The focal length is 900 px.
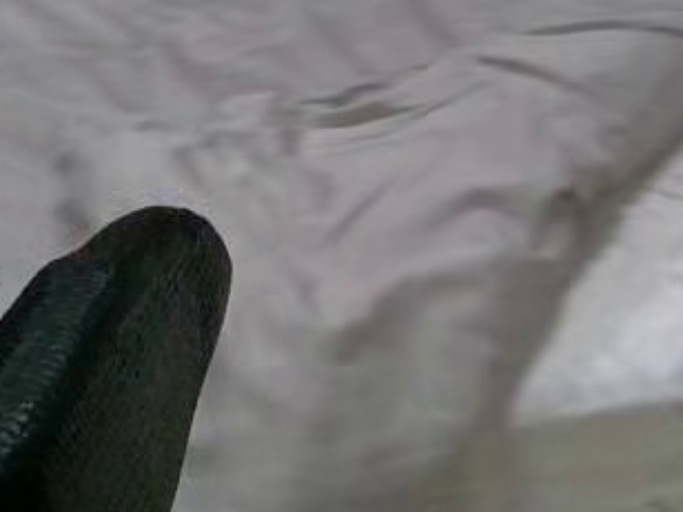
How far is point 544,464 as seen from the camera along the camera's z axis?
45.5cm

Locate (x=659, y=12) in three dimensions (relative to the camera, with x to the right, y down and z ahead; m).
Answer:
(0.200, -0.153, 0.541)

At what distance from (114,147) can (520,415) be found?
0.26 metres

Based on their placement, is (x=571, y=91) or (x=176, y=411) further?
(x=571, y=91)

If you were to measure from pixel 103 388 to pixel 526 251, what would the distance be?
0.37 metres

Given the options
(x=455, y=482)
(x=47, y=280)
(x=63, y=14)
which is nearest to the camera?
(x=47, y=280)

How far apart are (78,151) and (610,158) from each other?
286mm

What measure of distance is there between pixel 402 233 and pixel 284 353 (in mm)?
83

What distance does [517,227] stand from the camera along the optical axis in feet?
1.41

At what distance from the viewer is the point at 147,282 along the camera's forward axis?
0.08 metres

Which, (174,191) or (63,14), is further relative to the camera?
(63,14)

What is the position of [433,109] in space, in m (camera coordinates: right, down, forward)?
(0.052, -0.083, 0.503)

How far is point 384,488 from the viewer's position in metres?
0.41

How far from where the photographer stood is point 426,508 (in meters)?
0.43

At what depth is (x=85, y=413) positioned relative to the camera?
6.9cm

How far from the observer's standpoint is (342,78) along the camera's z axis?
63.8 cm

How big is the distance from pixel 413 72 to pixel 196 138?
137 millimetres

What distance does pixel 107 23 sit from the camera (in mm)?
769

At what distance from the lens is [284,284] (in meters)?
0.42

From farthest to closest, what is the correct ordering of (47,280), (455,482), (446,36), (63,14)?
(63,14)
(446,36)
(455,482)
(47,280)

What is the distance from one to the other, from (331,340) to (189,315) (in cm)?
30.8

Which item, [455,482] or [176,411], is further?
[455,482]

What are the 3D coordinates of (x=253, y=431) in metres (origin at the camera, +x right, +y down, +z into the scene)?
(-0.037, 0.074, 0.399)
